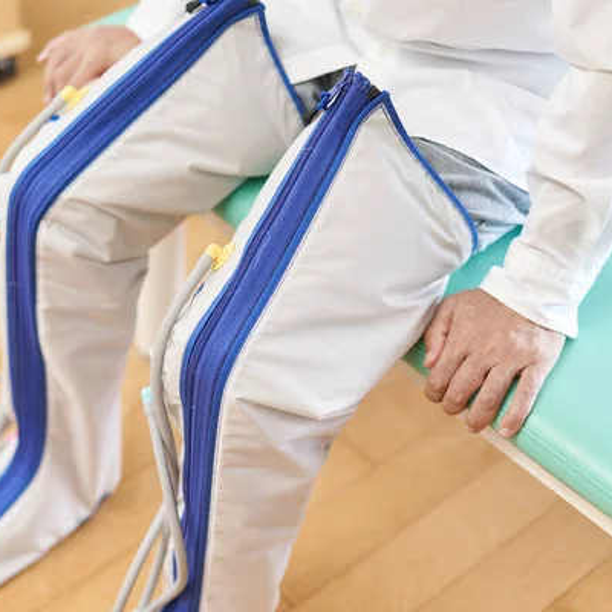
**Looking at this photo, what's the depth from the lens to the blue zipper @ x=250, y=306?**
Estimated at 5.3 feet.

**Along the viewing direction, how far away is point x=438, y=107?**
The depth is 5.7 feet.

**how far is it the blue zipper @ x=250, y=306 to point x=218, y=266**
Roughly 0.3 feet.

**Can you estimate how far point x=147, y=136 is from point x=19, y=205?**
roughly 0.5 feet

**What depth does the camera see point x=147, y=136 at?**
5.9 feet or so.

